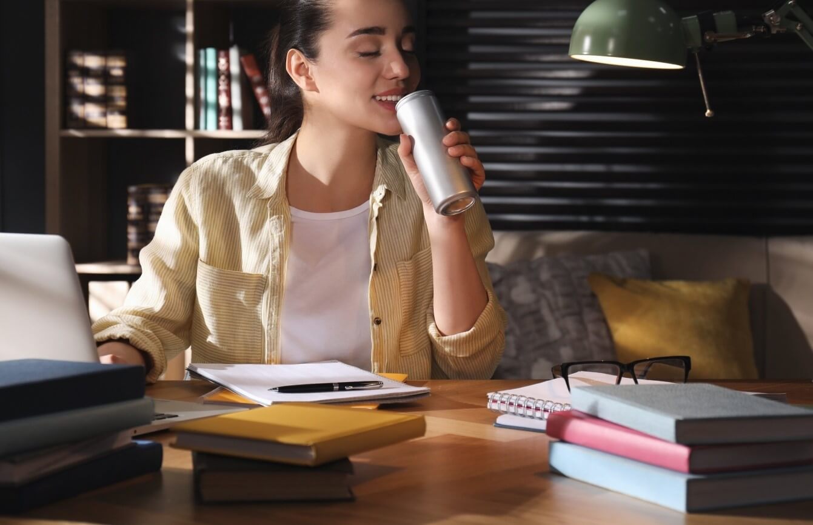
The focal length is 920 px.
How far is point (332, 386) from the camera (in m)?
1.198
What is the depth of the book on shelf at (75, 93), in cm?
312.3
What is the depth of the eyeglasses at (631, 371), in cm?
115.9
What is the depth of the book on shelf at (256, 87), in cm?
307.8
